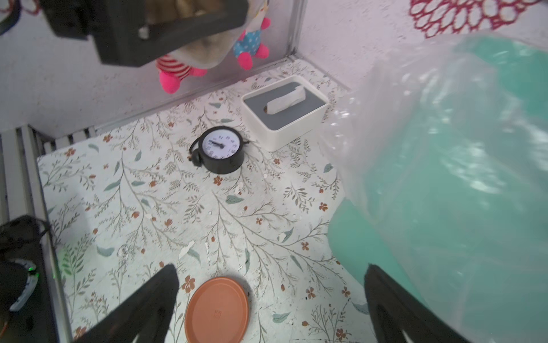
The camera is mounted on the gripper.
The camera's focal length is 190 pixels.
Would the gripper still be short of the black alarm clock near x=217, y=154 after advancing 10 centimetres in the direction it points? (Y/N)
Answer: Y
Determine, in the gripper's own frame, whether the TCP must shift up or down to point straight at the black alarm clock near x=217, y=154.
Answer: down
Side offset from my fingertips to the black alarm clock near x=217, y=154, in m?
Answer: left 0.104 metres
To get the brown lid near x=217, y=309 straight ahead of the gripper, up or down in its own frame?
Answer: down
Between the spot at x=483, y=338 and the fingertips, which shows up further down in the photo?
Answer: the spot at x=483, y=338
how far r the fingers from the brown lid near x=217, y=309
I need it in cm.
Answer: about 21.1 centimetres
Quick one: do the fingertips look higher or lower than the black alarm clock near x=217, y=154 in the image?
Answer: lower
